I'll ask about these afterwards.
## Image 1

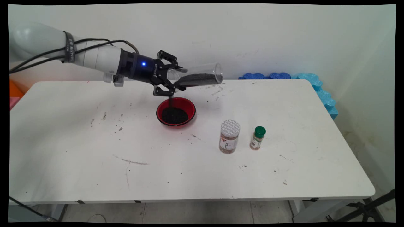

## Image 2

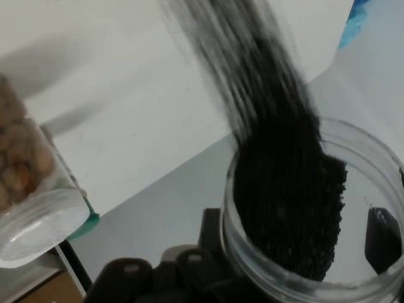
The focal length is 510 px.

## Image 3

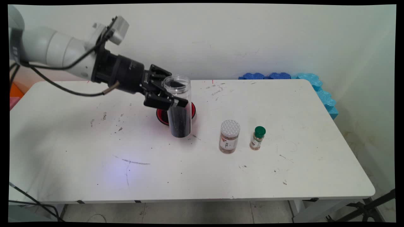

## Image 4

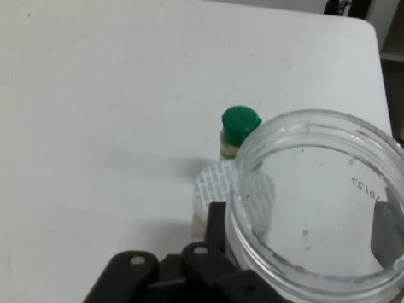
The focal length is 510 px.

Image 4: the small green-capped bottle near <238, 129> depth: 484 mm
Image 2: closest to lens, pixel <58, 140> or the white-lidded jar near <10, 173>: The white-lidded jar near <10, 173>
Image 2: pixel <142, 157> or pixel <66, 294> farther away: Pixel <66, 294>
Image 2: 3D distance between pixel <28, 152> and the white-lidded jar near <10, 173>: 19 mm
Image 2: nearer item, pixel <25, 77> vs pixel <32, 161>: Pixel <32, 161>
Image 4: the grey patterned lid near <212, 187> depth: 412 mm
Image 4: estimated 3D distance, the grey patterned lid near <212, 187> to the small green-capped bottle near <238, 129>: 91 mm
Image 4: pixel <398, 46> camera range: 1344 mm
